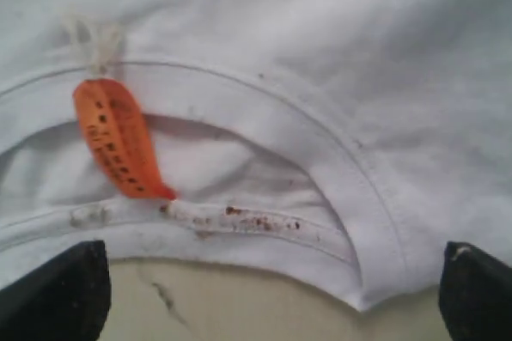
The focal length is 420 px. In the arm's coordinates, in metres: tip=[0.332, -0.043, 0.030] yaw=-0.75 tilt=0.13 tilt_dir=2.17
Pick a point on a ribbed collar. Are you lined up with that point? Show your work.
Ribbed collar: pixel (284, 135)
Where the gripper would land: (291, 209)
Offset right in the image ≈ -0.003 m
Offset up in the image ≈ 0.028 m
Image right, in the arm's axes = (cos(yaw), sin(yaw)) = (cos(-0.75), sin(-0.75)) = (0.732, -0.682)
Image up, in the arm's axes = (-sin(yaw), cos(yaw)) = (0.682, 0.732)
Move = offset right × image right + offset up × image up = -0.003 × (0.732, -0.682) + 0.028 × (0.682, 0.732) = (0.017, 0.023) m
Goal = tip + move = (0.332, -0.043) + (0.017, 0.023) = (0.349, -0.020) m
Distance to move = √(0.017² + 0.023²) = 0.029 m
Lined up (within 0.02 m)? 0.029 ≥ 0.02, so no
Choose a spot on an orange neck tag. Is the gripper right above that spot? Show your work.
Orange neck tag: pixel (117, 140)
Where the gripper would land: (291, 209)
Offset right in the image ≈ -0.058 m
Offset up in the image ≈ 0.028 m
Image right, in the arm's axes = (cos(yaw), sin(yaw)) = (cos(-0.75), sin(-0.75)) = (0.732, -0.682)
Image up, in the arm's axes = (-sin(yaw), cos(yaw)) = (0.682, 0.732)
Move = offset right × image right + offset up × image up = -0.058 × (0.732, -0.682) + 0.028 × (0.682, 0.732) = (-0.023, 0.060) m
Goal = tip + move = (0.332, -0.043) + (-0.023, 0.060) = (0.309, 0.017) m
Distance to move = √((-0.023)² + 0.060²) = 0.064 m
Lined up (within 0.02 m)? 0.064 ≥ 0.02, so no
